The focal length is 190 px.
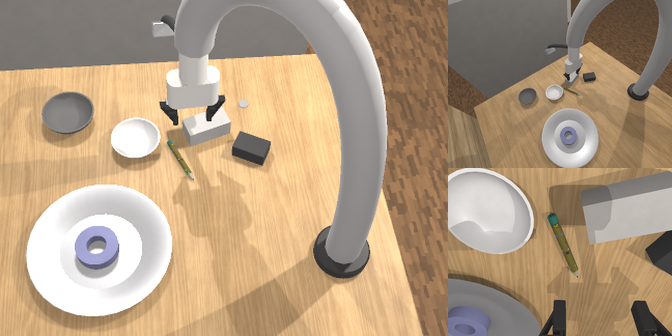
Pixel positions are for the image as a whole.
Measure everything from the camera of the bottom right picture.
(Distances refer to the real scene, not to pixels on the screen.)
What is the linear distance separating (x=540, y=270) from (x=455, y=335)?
0.656 feet

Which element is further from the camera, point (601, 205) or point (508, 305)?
point (508, 305)

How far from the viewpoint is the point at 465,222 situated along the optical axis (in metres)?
0.194

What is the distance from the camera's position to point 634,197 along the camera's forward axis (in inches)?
5.77

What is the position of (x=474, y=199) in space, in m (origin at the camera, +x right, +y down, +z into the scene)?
(-0.083, -0.051, 0.184)

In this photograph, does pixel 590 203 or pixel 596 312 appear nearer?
pixel 590 203

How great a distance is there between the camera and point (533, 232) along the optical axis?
211 mm

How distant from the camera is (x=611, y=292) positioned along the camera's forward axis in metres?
0.269

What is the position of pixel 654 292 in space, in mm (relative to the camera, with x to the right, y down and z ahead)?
(133, 56, 265)

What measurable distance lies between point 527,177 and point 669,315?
29.3 centimetres

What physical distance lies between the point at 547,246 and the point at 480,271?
102 mm

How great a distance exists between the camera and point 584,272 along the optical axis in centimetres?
24.6

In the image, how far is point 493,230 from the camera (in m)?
0.204

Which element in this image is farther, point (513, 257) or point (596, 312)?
point (596, 312)

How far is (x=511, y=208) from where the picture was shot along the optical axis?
0.189 meters

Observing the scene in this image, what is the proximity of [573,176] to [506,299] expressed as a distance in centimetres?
18.2

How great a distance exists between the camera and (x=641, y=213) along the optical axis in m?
0.155

